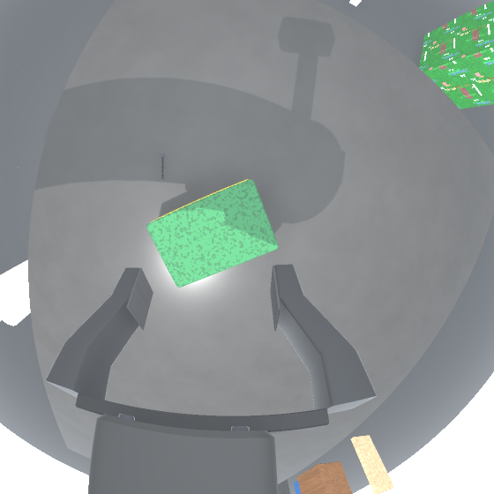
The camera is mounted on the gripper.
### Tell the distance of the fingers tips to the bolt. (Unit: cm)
16.3 cm

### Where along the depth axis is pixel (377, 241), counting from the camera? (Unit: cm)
27.2 cm

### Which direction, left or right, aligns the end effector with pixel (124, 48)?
Left

